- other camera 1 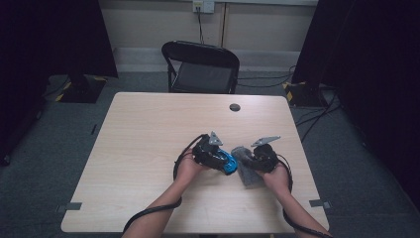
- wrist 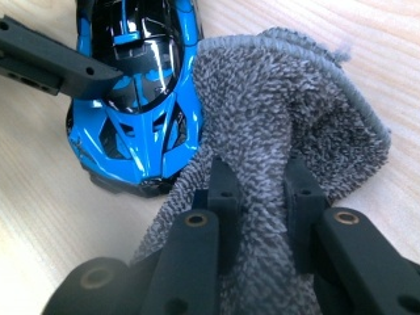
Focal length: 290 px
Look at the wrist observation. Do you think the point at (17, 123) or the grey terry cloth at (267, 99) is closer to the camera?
the grey terry cloth at (267, 99)
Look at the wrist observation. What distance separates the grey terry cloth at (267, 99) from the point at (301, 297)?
5.3 cm
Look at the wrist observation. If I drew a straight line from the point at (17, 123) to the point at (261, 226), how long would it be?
15.5 cm
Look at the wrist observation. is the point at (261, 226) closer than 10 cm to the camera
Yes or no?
yes
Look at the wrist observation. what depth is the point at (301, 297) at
6.8 cm
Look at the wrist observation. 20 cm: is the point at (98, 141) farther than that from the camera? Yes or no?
no
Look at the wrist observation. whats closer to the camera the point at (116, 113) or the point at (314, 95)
the point at (314, 95)
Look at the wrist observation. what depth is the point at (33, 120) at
16.4 cm
